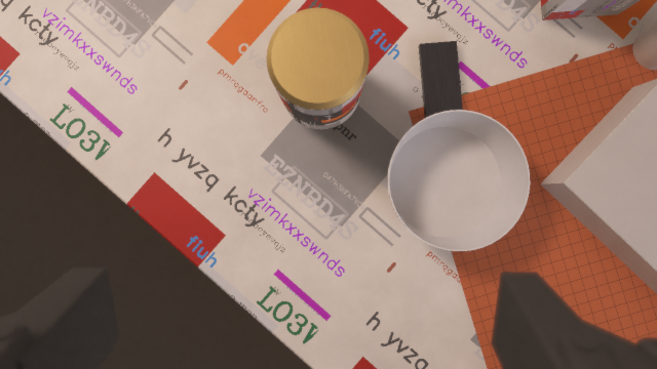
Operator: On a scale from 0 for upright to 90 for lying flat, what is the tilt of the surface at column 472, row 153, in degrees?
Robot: 90
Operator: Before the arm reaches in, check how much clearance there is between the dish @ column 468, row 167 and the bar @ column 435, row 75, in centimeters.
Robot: 0.8
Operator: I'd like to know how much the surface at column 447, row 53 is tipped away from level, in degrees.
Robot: 0
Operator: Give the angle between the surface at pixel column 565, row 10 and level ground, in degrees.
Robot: 90
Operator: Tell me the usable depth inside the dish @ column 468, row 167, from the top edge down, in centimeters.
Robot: 4.7
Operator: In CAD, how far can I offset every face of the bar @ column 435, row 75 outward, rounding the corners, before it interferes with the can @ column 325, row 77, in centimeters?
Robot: 5.8
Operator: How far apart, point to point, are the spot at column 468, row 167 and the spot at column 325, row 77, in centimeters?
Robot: 17.7
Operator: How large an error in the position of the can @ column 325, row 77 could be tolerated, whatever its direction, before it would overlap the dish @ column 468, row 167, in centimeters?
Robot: 4.8
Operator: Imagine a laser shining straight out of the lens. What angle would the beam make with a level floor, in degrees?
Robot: 89
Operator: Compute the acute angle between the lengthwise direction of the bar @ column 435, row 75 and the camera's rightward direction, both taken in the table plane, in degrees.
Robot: 85
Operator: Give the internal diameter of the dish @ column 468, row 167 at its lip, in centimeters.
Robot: 11.5
